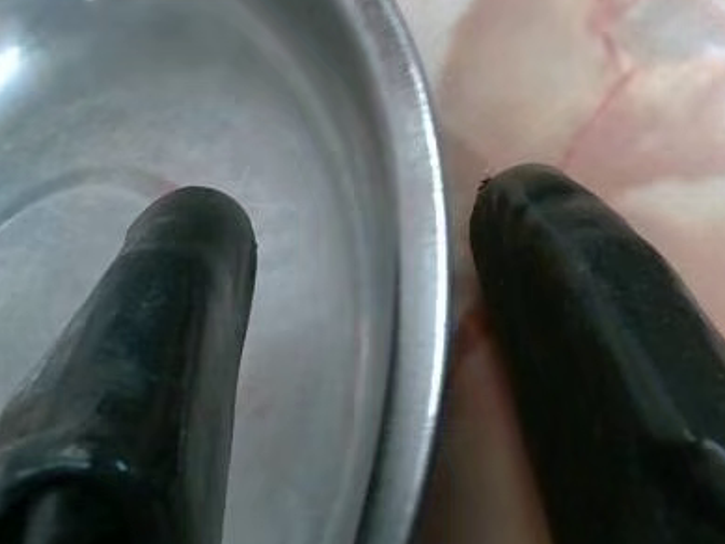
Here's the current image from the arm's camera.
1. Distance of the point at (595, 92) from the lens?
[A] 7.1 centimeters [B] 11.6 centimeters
B
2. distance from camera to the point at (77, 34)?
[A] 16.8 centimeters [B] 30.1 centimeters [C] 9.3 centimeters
A
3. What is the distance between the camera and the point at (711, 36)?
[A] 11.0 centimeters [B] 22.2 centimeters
A
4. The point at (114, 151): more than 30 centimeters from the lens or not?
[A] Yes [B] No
B
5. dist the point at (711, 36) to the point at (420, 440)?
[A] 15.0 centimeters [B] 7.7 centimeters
B
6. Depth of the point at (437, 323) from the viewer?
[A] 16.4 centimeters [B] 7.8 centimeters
B
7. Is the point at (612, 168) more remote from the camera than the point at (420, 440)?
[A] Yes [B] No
A
